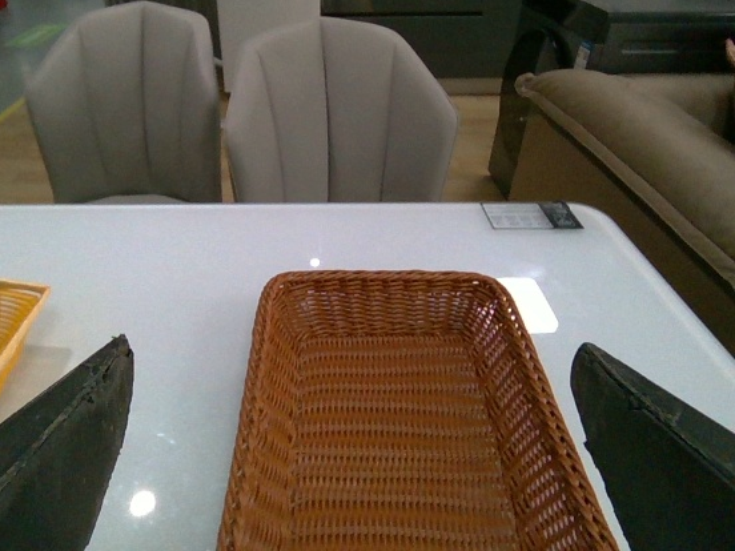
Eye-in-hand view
Operator: Tell me whether the basket at (x=270, y=446) sits left of the fingers.
Robot: Yep
Operator: How much more forward travel do the fingers need to be level with the basket at (x=270, y=446), in meters? No need to be exact.
Robot: 0.20 meters.
Operator: Up or down, going by the wrist camera, to point the end effector at the basket at (x=270, y=446)?
Robot: Camera frame says down.
